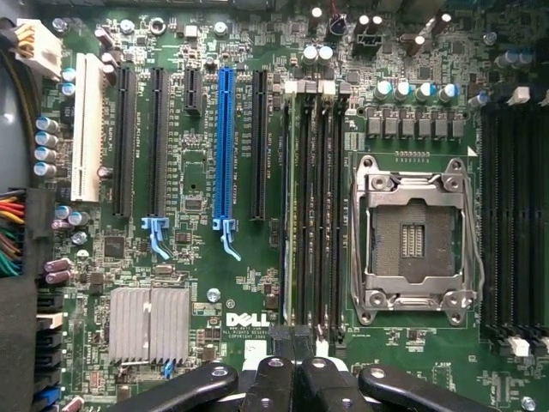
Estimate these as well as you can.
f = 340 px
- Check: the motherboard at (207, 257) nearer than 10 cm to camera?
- nope
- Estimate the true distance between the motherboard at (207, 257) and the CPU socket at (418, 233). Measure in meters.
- 0.131 m
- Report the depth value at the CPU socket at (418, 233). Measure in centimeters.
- 20.9 cm
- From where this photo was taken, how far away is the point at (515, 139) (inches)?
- 8.3 in
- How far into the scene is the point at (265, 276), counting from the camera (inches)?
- 8.2 in
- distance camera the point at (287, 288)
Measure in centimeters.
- 18.8 cm
